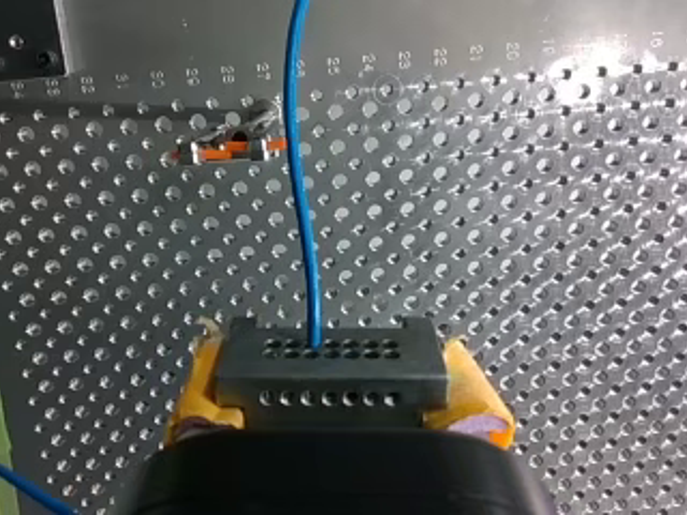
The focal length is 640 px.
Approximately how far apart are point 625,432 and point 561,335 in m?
0.088

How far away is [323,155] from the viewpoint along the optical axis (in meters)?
0.381

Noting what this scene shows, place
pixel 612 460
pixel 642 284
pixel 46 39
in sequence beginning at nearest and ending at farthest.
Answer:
1. pixel 46 39
2. pixel 642 284
3. pixel 612 460

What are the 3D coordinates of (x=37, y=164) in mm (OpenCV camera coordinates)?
(-180, -55, 377)

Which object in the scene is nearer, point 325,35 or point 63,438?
point 325,35

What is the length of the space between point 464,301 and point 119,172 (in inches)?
8.84

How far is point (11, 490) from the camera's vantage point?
17.16 inches

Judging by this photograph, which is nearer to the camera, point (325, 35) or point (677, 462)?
point (325, 35)

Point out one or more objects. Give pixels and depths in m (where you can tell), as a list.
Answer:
- small orange-and-metal clip [230, 151]: 0.226 m
- dark grey rectangular connector block [331, 361]
- thin blue cable [299, 162]

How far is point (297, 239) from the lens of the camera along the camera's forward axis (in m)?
0.393

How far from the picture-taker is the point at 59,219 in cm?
38.8

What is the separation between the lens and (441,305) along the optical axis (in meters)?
0.411

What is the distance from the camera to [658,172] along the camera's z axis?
0.392 metres

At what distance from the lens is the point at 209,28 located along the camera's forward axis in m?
0.360

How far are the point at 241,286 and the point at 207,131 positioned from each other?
9.6 cm

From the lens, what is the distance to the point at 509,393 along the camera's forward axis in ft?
1.406

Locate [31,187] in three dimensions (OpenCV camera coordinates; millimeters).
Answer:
(-185, -41, 380)

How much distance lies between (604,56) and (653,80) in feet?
0.106
